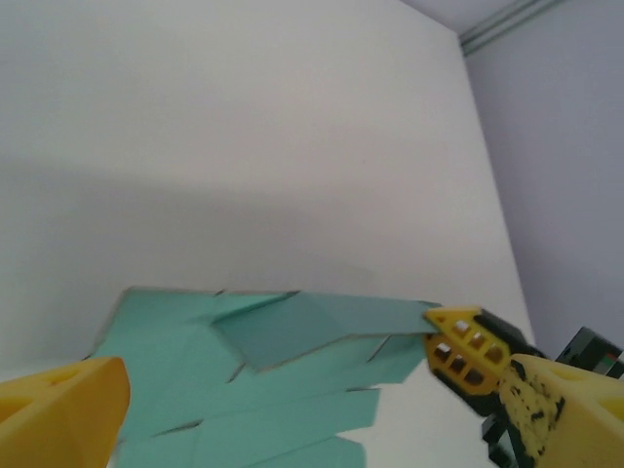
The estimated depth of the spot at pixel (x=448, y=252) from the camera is 51.5 centimeters.
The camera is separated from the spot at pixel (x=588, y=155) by 61.3 centimeters.
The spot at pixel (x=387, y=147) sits 47.2 centimeters from the camera.
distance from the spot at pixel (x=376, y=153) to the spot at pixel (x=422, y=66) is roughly 22.8 centimeters
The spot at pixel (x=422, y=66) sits 58.4 centimeters from the camera.
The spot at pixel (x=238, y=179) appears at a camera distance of 31.5 centimeters.
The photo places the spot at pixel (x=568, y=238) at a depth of 63.5 centimeters.
